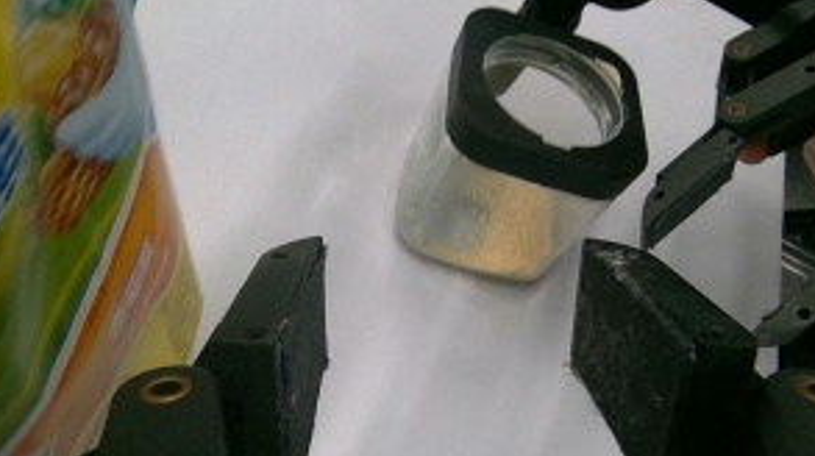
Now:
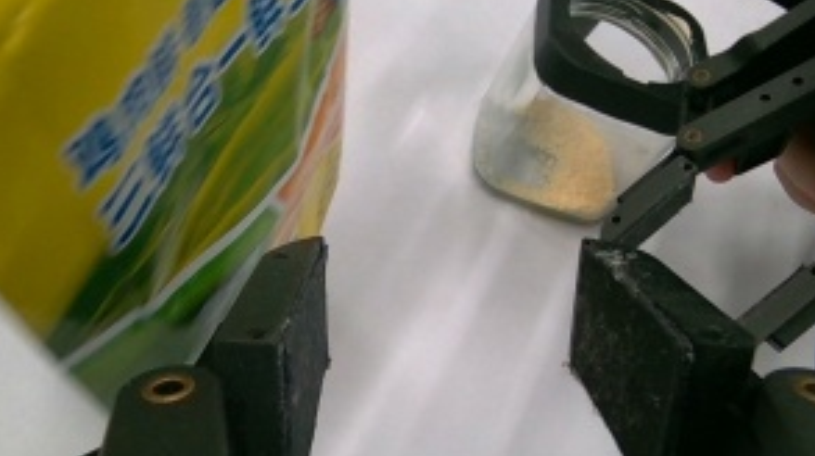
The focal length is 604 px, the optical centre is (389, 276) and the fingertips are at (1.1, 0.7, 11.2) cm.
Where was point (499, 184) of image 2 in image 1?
[425, 248]
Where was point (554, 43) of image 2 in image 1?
[465, 110]
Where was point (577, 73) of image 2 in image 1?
[491, 143]
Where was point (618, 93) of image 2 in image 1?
[538, 161]
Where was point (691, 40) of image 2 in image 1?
[621, 89]
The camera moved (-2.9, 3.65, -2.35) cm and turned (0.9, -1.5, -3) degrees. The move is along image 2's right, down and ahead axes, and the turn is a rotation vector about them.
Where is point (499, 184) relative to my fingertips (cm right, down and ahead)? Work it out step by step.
Same point in image 1: (425, 248)
Lens distortion: small
With the camera's turn undone = (425, 248) rotated by (-0.9, 1.5, 3) degrees = (442, 260)
Disparity in y = 260 - 184 = 76 px
Pixels from centre = 260 - 276 = -16 px
Depth = (focal length · move down - pixels from centre · move ahead) / disparity = (604 · 3.65 - (-16) · (-2.35)) / 76 = (2204.6 - 37.6) / 76 = 2167 / 76 = 28.5 cm
Right of the camera = (x - centre x) · depth / focal length = (499 - 389) · 28.5 / 604 = 5.2 cm
Down from the camera = (y - centre y) · depth / focal length = (184 - 276) · 28.5 / 604 = -4.3 cm
From the fingertips = (right, down, depth) - fingertips = (5.2, -4.3, 28.5) - (1.1, 0.7, 11.2) = (4.1, -5.0, 17.3) cm
Is that point where the fingertips would close? no
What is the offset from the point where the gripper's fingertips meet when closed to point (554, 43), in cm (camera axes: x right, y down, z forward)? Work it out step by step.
Same point in image 1: (465, 110)
Lens distortion: small
With the camera's turn undone = (465, 110) rotated by (-0.9, 1.5, 3) degrees = (489, 124)
Disparity in y = 124 - 43 = 81 px
Pixels from centre = 124 - 276 = -152 px
Depth = (focal length · move down - pixels from centre · move ahead) / disparity = (604 · 3.65 - (-152) · (-2.35)) / 81 = (2204.6 - 357.2) / 81 = 1847.4 / 81 = 22.8 cm
Right of the camera = (x - centre x) · depth / focal length = (554 - 389) · 22.8 / 604 = 6.2 cm
Down from the camera = (y - centre y) · depth / focal length = (43 - 276) · 22.8 / 604 = -8.8 cm
From the fingertips = (right, down, depth) - fingertips = (6.2, -8.8, 22.8) - (1.1, 0.7, 11.2) = (5.1, -9.5, 11.6) cm
Is that point where the fingertips would close? no
